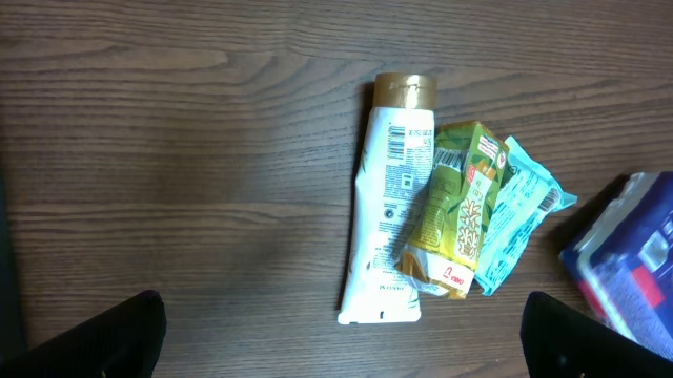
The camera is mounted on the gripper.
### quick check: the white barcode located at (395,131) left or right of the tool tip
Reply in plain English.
Relative to the end effector, the white barcode located at (395,131) falls on the right.

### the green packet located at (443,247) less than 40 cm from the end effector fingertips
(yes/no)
Yes

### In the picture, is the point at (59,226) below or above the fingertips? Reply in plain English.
The point at (59,226) appears above the fingertips in the picture.

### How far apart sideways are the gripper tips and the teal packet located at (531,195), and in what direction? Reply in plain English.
Lining my fingers up with the teal packet located at (531,195) takes a sideways move of 16.7 cm to the right.

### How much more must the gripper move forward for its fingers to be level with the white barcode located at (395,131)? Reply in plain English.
The along-axis distance from the fingertips to the white barcode located at (395,131) works out to 18.0 cm.

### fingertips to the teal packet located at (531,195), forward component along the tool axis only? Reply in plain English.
To be level with the teal packet located at (531,195), the gripper must still advance 19.1 cm.

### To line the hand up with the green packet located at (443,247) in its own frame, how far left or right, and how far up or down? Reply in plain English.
The sideways and vertical offset from the gripper's axis to the green packet located at (443,247) is 7.5 cm to the right and 7.1 cm down.

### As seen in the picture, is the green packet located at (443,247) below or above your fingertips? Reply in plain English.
The green packet located at (443,247) appears above the fingertips in the picture.

